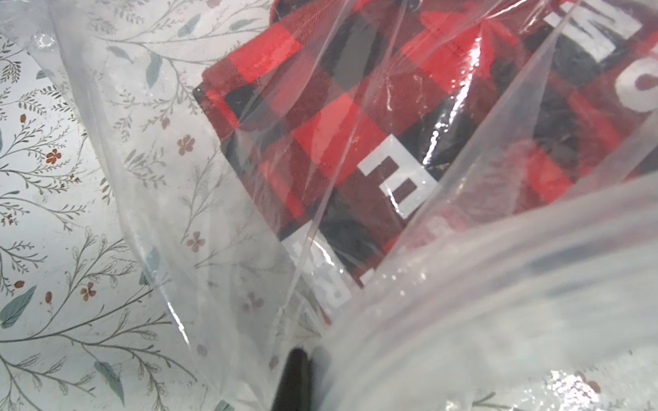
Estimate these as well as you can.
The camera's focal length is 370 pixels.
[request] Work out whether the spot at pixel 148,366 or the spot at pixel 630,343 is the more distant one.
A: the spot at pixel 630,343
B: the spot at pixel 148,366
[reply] B
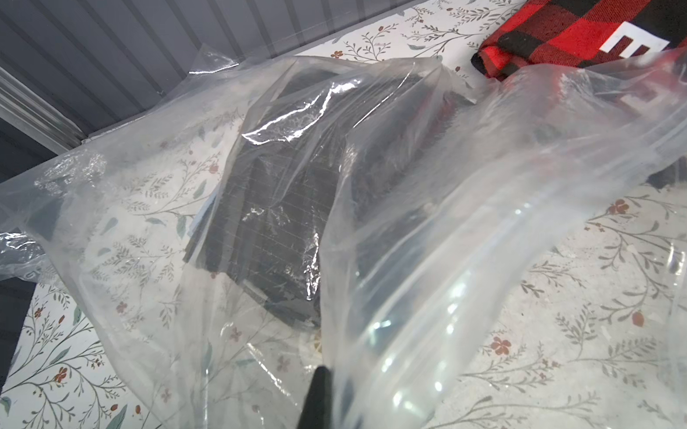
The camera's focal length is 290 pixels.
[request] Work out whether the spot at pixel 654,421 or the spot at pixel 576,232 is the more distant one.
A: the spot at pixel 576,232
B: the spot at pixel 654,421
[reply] A
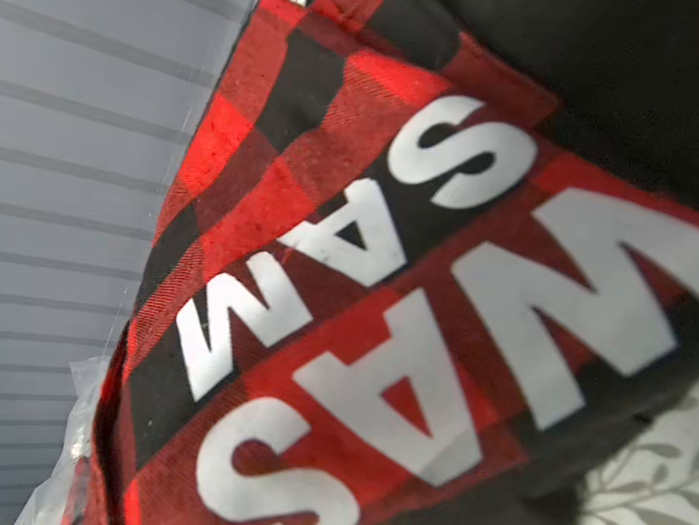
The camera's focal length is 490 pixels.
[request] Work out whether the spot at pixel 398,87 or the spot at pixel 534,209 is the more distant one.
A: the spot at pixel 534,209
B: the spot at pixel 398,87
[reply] B
